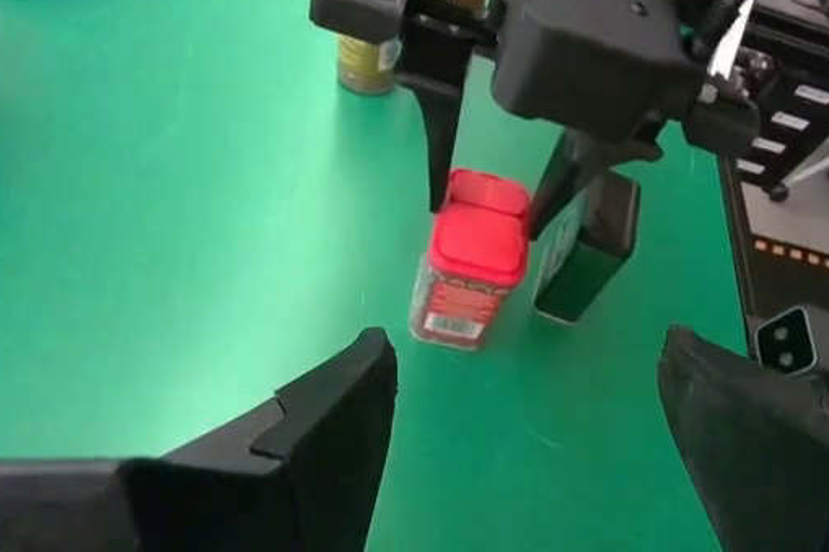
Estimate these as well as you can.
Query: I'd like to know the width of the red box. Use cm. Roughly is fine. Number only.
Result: 5
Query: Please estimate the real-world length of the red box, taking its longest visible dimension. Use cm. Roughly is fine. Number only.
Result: 10
